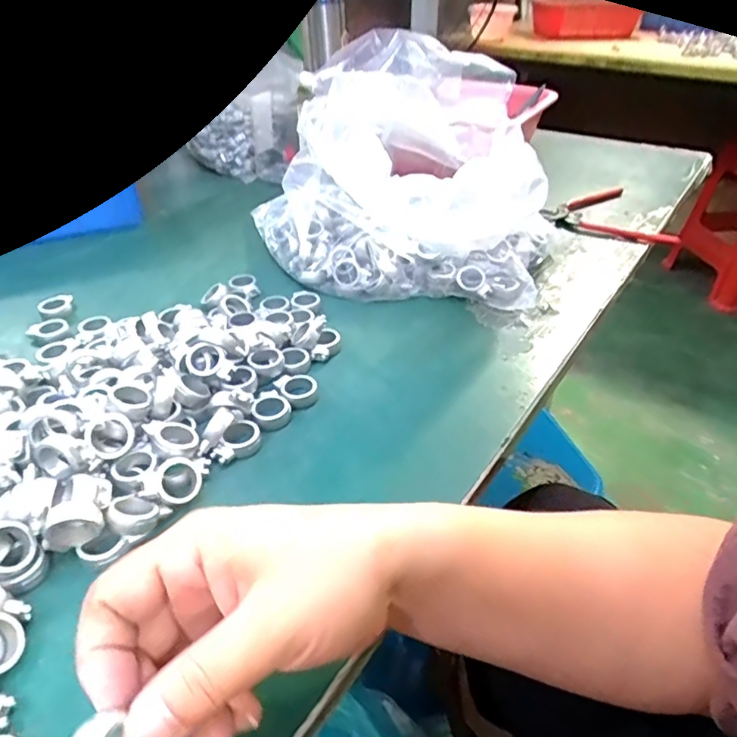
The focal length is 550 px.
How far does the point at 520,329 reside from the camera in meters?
0.447

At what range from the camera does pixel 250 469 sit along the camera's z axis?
337mm

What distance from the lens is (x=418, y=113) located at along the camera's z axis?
21.58 inches

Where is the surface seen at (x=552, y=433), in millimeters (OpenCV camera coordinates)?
(231, 82, 696)

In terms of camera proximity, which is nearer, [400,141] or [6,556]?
[6,556]

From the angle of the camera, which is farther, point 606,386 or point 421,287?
point 606,386

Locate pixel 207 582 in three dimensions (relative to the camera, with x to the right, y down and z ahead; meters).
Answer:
(-0.056, 0.074, 0.193)

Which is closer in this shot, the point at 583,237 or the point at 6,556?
the point at 6,556

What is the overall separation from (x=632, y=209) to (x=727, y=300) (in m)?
1.313

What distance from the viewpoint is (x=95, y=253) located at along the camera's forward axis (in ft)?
1.981

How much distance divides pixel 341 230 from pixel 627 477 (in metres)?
1.114

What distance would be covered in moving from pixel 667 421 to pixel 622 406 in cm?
11.5

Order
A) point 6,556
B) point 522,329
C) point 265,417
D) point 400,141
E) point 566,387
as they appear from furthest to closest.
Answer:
point 566,387, point 400,141, point 522,329, point 265,417, point 6,556

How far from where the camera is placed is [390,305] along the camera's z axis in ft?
1.602

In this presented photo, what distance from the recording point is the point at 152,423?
33.3 cm

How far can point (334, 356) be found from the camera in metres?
0.425

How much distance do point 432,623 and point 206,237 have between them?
0.493m

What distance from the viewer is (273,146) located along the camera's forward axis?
733 millimetres

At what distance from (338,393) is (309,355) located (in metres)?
0.042

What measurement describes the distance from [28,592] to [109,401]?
4.32 inches

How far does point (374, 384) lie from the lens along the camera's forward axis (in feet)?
1.320

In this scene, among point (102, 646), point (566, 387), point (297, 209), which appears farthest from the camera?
point (566, 387)

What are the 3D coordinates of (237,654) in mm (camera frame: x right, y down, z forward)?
(-41, 91, 175)
